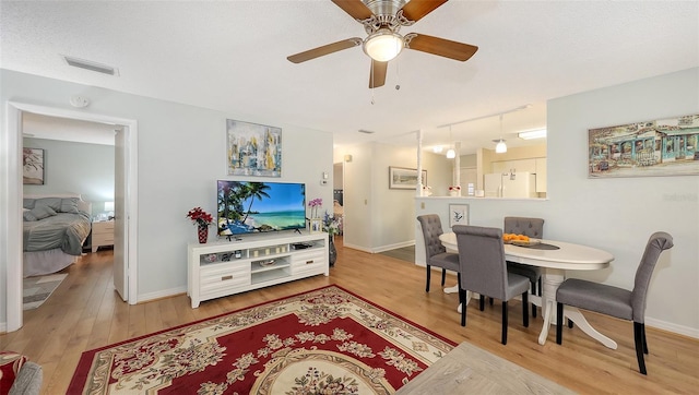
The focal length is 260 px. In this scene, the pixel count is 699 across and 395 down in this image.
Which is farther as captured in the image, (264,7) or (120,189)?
(120,189)

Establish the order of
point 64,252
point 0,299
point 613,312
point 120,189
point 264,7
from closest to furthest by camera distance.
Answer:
point 264,7
point 613,312
point 0,299
point 120,189
point 64,252

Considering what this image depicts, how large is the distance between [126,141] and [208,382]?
2729 mm

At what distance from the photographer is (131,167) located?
2.84 meters

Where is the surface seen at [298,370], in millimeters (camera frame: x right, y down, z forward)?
(-351, 1197, 1764)

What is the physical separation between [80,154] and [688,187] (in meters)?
9.35

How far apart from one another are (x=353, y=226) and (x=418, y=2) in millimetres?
4946

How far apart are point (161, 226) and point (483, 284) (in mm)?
3531

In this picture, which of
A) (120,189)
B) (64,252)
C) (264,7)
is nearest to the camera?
(264,7)

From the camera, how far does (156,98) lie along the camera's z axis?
117 inches

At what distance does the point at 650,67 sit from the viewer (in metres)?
2.25

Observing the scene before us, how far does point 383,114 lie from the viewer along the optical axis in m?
3.58

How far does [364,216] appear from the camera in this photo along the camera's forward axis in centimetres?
564

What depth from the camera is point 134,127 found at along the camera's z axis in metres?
2.85

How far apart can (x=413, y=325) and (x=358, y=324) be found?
1.66 feet

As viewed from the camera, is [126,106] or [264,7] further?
[126,106]

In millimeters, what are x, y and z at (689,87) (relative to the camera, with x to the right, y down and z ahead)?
(3035, -979, 2275)

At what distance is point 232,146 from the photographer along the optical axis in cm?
348

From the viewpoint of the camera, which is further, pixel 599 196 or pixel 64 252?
pixel 64 252

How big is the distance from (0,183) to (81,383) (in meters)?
1.96

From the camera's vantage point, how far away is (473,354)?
1.30 metres

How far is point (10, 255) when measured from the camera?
228 centimetres

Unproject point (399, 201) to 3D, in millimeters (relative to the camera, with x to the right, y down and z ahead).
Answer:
(1159, 89, 5949)
